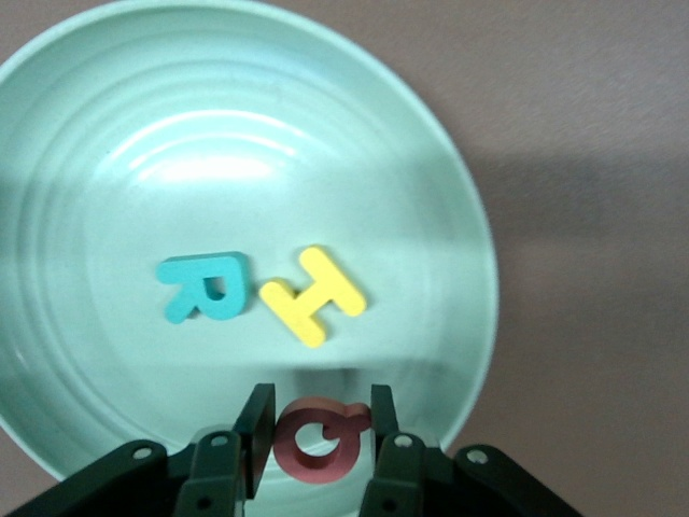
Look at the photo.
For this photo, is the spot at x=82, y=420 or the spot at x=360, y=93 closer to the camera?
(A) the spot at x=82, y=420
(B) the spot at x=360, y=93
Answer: (B)
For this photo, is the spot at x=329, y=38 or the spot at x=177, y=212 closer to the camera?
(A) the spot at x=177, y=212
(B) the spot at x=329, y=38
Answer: (B)
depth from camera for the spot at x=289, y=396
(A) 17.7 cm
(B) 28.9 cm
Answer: (A)
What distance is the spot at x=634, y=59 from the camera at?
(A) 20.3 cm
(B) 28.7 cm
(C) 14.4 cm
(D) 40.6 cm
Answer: (C)
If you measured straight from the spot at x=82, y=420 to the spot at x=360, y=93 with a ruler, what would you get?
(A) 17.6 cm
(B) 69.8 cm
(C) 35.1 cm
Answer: (A)
